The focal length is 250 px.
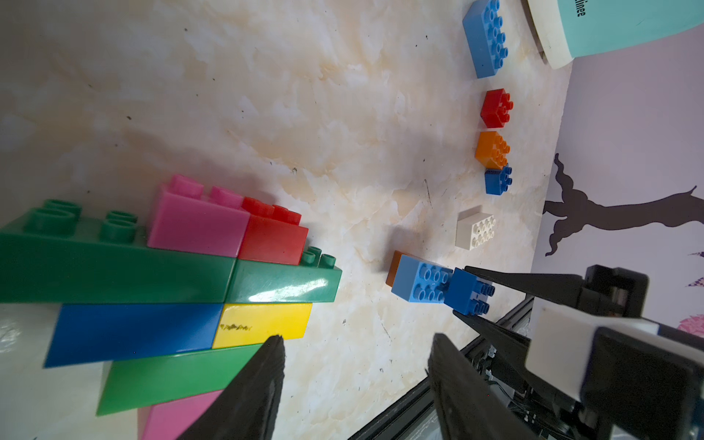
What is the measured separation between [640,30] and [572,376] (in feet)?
1.523

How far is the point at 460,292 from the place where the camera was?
0.210 m

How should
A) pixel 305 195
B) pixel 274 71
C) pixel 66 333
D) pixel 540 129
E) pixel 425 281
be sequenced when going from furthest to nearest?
1. pixel 540 129
2. pixel 425 281
3. pixel 305 195
4. pixel 274 71
5. pixel 66 333

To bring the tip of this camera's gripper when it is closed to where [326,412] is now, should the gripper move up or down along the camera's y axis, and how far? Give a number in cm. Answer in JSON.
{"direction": "down", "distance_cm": 10.8}

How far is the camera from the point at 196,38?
11.0 cm

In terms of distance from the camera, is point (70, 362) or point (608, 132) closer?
point (70, 362)

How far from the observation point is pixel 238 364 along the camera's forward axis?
116 mm

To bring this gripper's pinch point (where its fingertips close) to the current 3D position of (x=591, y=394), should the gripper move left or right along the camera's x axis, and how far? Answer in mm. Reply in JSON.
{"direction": "right", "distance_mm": 92}

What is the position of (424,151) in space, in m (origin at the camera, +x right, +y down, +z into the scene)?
(0.068, -0.054, 0.239)

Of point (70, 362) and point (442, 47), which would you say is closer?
point (70, 362)

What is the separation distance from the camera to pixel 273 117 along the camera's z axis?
139mm

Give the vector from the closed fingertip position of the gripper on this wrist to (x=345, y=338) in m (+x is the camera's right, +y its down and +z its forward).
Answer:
(-0.007, 0.051, 0.113)

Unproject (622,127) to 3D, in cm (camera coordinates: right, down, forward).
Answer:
(59.3, -17.3, 54.2)

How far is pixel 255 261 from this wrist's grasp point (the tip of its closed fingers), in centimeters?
5.6

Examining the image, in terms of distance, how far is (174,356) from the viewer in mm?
97

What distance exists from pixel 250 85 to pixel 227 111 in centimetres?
1.8

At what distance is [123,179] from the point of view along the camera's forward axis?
0.335 ft

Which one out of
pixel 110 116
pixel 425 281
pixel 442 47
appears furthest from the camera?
pixel 442 47

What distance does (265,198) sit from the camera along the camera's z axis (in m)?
0.143

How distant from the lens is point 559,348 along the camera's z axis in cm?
10.7

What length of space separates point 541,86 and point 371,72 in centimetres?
43.1

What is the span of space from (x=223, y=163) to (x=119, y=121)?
4.0 cm

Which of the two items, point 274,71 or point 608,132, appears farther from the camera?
point 608,132

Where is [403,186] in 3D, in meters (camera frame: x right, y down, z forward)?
(0.045, -0.021, 0.226)

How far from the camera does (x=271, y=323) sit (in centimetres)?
12.3

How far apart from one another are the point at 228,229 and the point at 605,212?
0.785 meters

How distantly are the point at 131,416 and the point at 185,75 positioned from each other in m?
0.152
